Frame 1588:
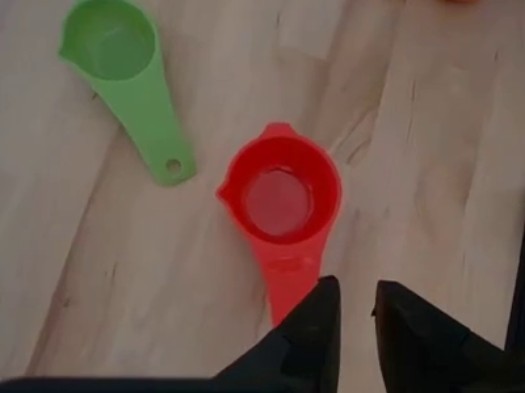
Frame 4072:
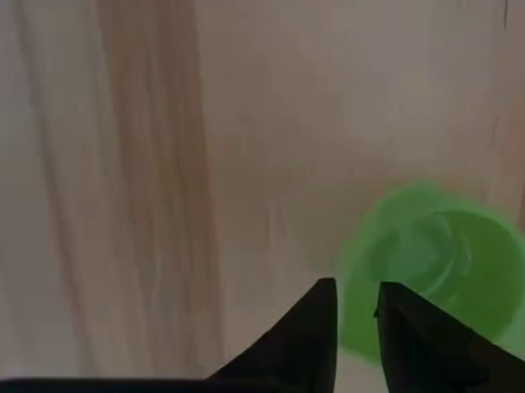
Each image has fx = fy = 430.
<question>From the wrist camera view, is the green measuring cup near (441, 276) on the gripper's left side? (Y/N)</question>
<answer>N</answer>
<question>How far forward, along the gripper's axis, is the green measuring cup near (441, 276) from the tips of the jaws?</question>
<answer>approx. 4.0 cm</answer>
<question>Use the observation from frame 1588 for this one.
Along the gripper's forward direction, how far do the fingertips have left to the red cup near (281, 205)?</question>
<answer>approx. 20.6 cm</answer>
